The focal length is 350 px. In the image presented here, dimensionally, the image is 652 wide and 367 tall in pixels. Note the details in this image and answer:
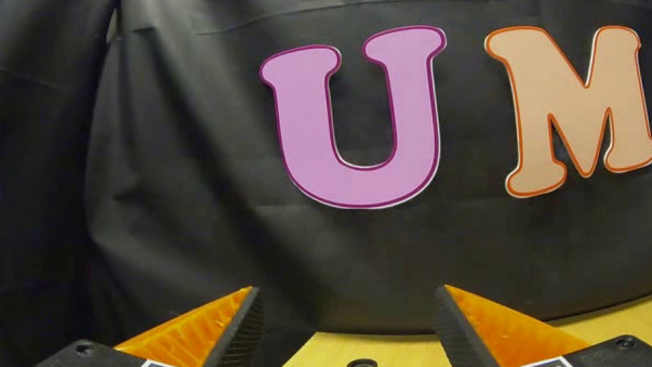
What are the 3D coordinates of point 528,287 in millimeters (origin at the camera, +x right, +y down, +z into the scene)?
(340, 217, 502)

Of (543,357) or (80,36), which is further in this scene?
(80,36)

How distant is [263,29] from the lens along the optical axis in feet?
1.796

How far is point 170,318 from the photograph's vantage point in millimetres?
632

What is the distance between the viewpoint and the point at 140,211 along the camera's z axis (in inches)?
24.01

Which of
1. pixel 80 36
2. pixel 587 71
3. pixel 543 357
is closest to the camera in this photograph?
pixel 543 357

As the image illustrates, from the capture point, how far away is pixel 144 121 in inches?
23.23

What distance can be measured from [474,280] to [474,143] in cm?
26.3

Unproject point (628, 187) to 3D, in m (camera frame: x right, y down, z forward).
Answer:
(0.505, 0.031, 0.419)

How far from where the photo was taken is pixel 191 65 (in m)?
0.567

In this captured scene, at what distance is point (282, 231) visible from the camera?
59.1cm

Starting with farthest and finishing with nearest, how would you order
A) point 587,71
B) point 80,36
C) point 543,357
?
point 80,36
point 587,71
point 543,357

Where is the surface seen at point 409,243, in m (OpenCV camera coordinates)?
(0.132, 0.112, 0.541)

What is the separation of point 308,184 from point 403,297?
0.281 meters

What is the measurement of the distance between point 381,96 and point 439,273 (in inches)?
13.50

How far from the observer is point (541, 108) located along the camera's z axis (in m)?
0.448

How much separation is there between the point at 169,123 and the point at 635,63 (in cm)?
87.5

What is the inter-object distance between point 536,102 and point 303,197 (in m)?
0.416

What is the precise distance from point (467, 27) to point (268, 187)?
1.489 ft

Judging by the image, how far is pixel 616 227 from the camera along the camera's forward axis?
433 mm

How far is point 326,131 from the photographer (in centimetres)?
54.1

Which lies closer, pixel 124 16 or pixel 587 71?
pixel 587 71
